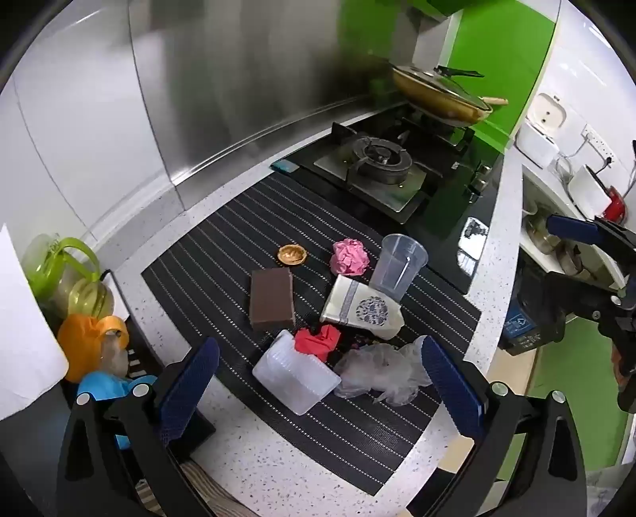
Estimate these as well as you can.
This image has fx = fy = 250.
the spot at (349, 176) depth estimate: 369 millimetres
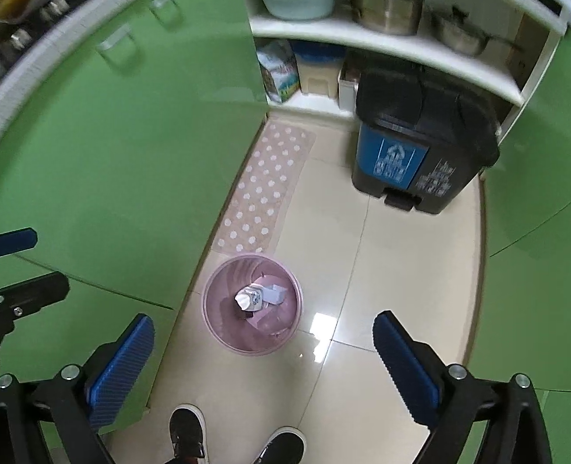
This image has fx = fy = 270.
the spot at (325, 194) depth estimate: 914 millimetres
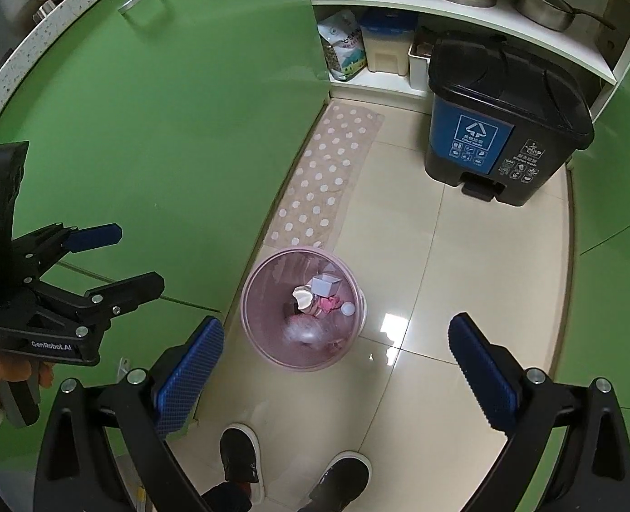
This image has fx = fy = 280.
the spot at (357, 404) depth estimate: 633 millimetres
